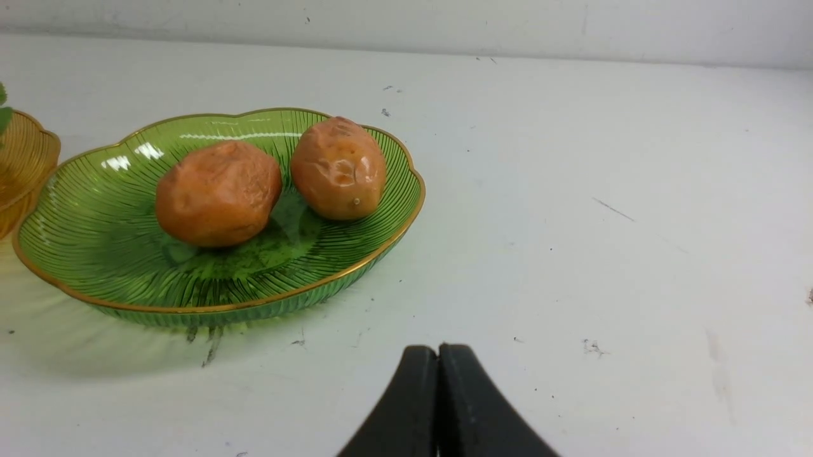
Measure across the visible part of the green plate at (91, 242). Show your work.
True size ≈ 23.2 cm
Edges: (13, 235), (422, 202)
Size in the image = √((422 − 13)² + (235 − 202)²) = 410 px
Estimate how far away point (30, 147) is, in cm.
43.8
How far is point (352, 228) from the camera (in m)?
0.397
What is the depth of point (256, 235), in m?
0.394
